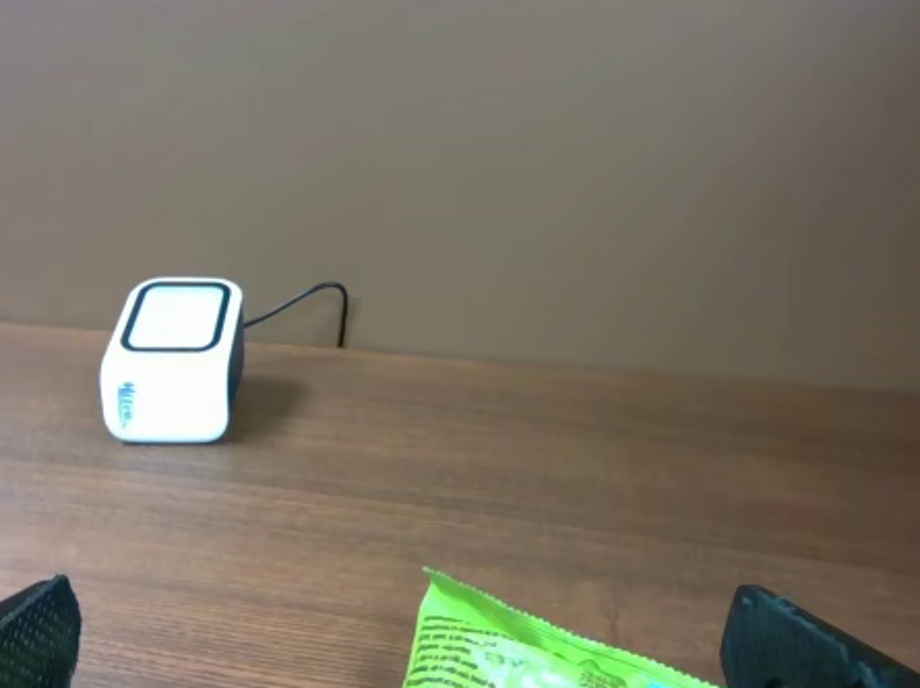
Distance of the small white scanner seen at (170, 370) from the lens in millimetres? No need to be exact. Just the number. 464
Could you tell me how far to the left or right the small white scanner seen at (170, 370) is from the fingers in millimetres? No need to be exact. Just the number. Count left as positive. 162
